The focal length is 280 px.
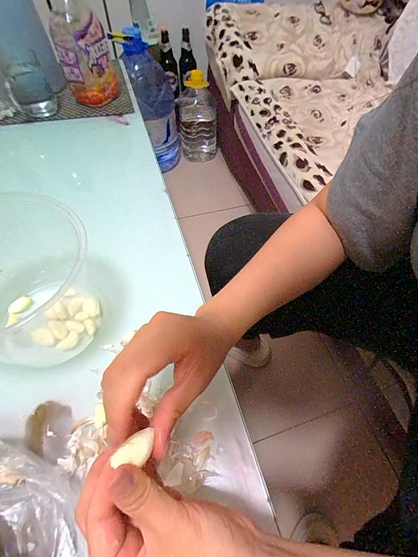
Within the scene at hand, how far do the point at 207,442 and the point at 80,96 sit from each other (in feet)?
2.38

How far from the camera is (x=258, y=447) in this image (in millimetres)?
668

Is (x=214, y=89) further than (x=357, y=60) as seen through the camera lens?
Yes

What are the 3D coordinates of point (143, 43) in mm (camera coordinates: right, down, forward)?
(-217, -806, 988)

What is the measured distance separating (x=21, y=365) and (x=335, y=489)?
698 mm

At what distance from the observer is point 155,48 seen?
3.582ft

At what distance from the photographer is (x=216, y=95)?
46.39 inches

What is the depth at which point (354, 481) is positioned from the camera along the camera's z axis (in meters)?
0.61

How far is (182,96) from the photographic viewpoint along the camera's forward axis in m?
1.21

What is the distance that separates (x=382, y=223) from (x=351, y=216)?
0.03m

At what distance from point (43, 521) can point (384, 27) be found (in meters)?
1.58

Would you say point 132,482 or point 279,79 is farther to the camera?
point 279,79

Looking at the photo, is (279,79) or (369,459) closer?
(369,459)

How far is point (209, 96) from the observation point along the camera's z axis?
116.3cm

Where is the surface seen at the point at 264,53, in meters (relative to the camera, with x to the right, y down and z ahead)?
(0.188, -0.739, 0.921)

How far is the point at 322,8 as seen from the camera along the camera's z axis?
1.04 metres

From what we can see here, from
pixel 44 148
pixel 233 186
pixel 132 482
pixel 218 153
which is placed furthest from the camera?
pixel 233 186

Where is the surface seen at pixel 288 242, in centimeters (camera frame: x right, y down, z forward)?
(9.2, -4.0, 31.1)

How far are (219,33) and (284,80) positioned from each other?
273 millimetres

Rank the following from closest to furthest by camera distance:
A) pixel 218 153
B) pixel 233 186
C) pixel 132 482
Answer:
pixel 132 482 < pixel 218 153 < pixel 233 186

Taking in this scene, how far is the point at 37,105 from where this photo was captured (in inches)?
24.52

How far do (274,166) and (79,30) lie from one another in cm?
49.3

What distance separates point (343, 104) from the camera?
0.87m
